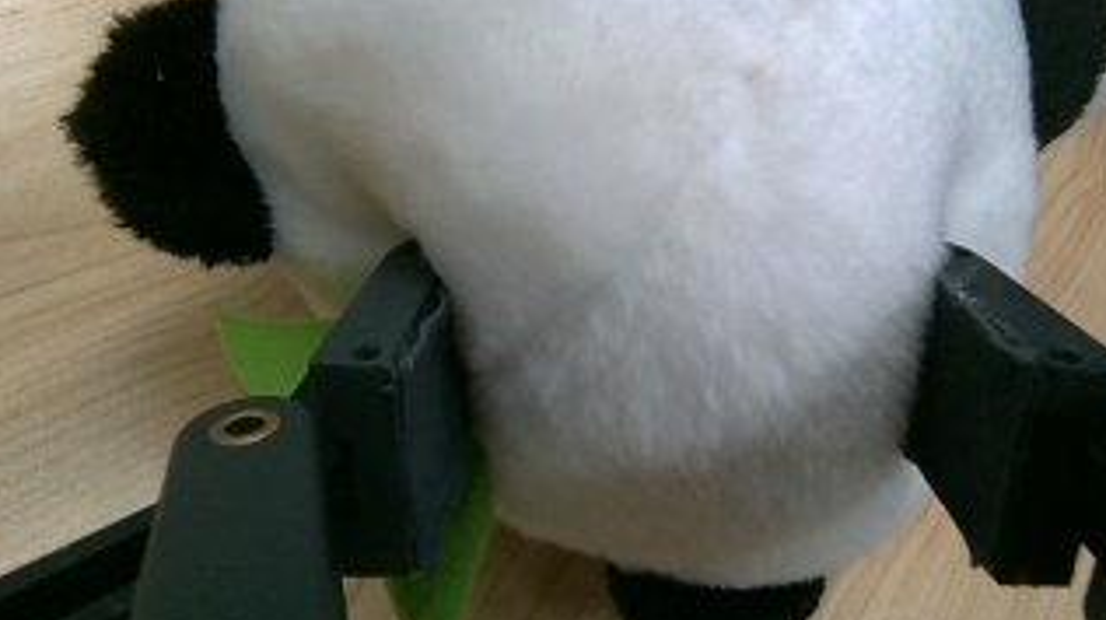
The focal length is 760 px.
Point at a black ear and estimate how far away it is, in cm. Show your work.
Position in the image: (162, 162)
Endpoints: (129, 16), (187, 255)
Apparent span = √((187 - 129)² + (255 - 16)²) = 246 px
Physical span ≈ 3.5 cm
Distance from the camera = focal length · physical span / apparent span = 760 · 3.5 / 246 = 10.8 cm
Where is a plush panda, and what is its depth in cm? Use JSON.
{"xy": [687, 82], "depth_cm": 8.3}
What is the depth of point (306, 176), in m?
0.105
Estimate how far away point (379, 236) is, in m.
0.106
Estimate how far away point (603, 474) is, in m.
0.097
